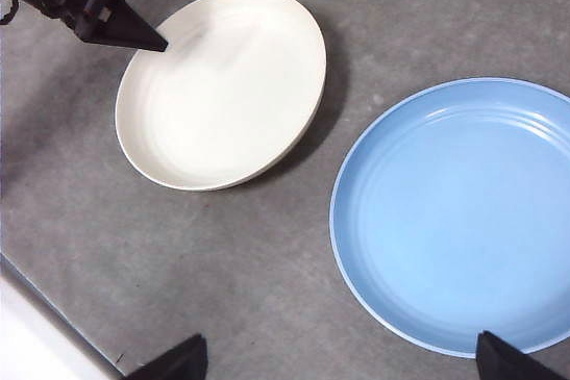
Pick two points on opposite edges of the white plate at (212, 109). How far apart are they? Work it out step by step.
True span ≈ 19.8 cm
Edge pixels: (140, 171), (303, 8)
Span in pixels = √((303 - 140)² + (171 - 8)²) = 231 px
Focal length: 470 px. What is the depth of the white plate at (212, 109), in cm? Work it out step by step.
Distance from the camera = focal length · true span / span in pixels = 470 · 19.8 / 231 = 40.3 cm
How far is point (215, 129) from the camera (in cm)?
41.9
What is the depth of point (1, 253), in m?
0.444
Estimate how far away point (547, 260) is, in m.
0.312
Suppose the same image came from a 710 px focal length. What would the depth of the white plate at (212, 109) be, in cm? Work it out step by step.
Distance from the camera = focal length · true span / span in pixels = 710 · 19.8 / 231 = 60.9 cm
